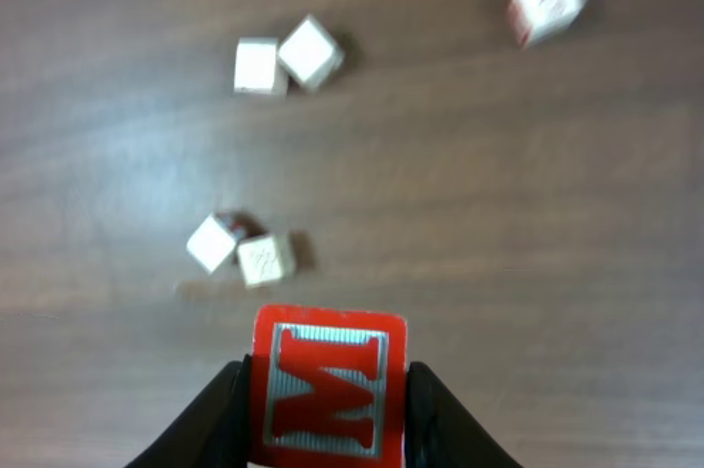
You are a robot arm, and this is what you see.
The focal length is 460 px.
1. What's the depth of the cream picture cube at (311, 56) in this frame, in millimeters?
Approx. 309mm
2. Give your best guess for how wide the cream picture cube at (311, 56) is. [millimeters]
Approx. 37mm
